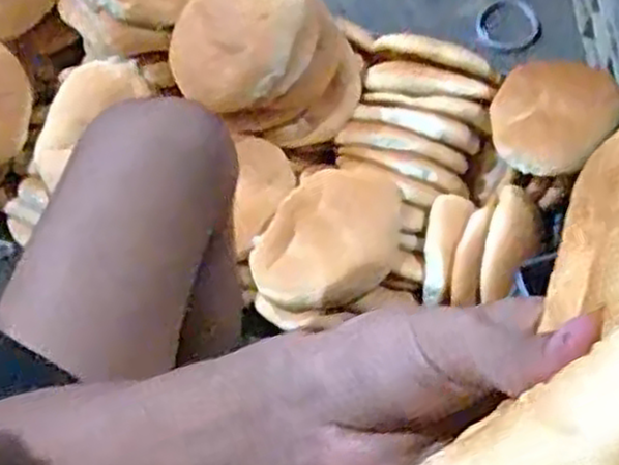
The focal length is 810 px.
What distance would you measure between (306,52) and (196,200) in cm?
41.9

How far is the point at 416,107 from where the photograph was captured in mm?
1009

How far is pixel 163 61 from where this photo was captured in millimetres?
982

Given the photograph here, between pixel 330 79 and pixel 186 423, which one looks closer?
pixel 186 423

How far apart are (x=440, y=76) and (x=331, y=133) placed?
15.6 cm

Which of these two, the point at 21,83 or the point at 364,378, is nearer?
the point at 364,378

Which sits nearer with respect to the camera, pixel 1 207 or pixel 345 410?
pixel 345 410

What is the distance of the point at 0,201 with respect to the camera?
101.0 cm

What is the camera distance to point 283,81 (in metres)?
0.925

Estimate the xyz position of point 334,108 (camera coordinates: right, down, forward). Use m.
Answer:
(0.032, -0.150, 0.998)

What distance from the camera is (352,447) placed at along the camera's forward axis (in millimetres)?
244

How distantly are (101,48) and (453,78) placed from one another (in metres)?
0.432

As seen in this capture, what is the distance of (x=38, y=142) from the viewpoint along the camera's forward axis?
1.022 m

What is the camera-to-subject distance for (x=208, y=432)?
0.282 m

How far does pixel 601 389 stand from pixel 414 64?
0.917m

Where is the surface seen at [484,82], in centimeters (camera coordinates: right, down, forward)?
(21.8, -18.5, 101.0)

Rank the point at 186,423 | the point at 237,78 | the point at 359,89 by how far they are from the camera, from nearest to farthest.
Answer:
the point at 186,423
the point at 237,78
the point at 359,89

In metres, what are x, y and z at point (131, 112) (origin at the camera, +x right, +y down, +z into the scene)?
(-0.117, -0.079, 0.548)

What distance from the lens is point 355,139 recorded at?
98.6 centimetres

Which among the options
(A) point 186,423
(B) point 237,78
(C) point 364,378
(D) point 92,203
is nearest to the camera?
(C) point 364,378

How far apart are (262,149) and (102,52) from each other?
0.760ft

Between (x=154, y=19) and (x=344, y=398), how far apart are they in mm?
811

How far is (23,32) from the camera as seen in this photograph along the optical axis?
3.526 ft
